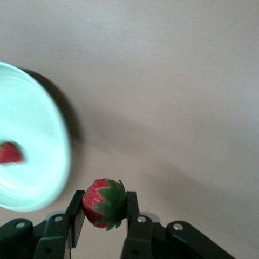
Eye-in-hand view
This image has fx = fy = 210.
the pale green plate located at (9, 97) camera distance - 266 millimeters
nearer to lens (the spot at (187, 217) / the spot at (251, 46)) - The spot at (251, 46)
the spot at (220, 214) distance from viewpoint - 235 millimeters
